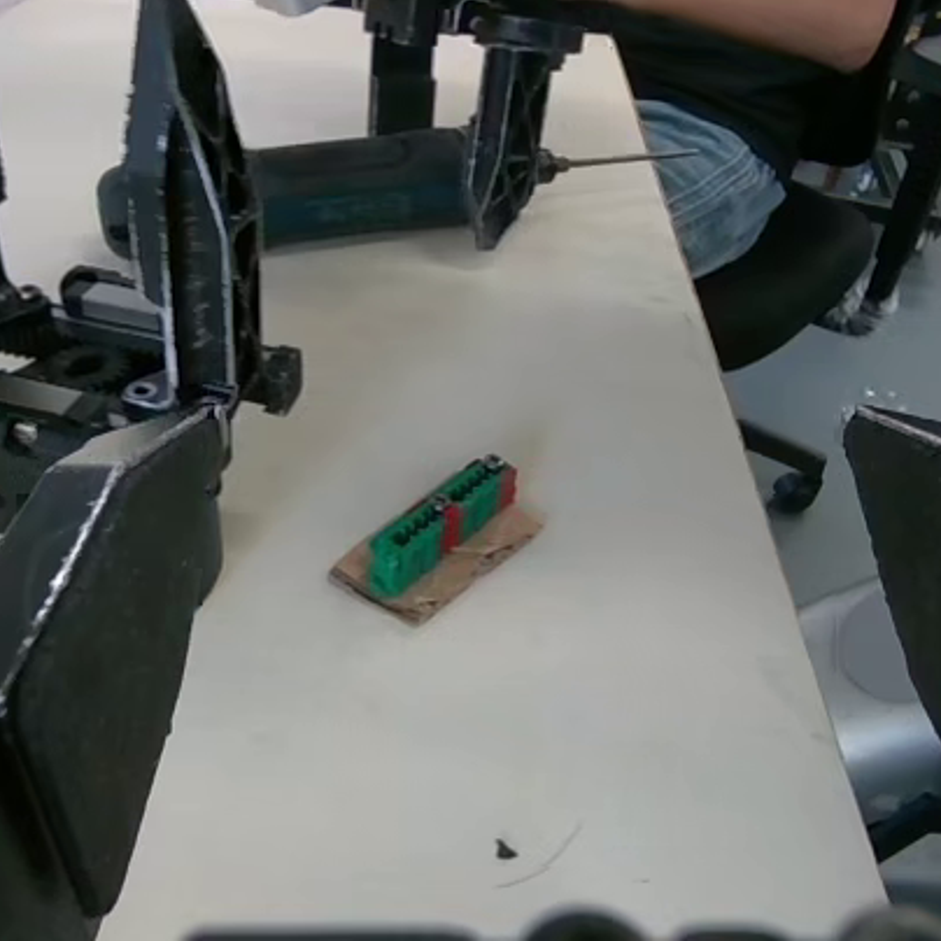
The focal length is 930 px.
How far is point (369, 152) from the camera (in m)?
0.363
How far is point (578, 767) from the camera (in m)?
0.194
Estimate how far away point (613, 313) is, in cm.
34.1
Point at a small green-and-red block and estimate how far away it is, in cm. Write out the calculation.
Position in the image: (467, 504)
Edges: (422, 501), (458, 547)
Apparent span = √((458 − 422)² + (547 − 501)²) = 58 px
Actual span ≈ 1.5 cm
Distance from the camera = focal length × actual span ÷ apparent span = 930 × 1.5 ÷ 58 = 24.1 cm
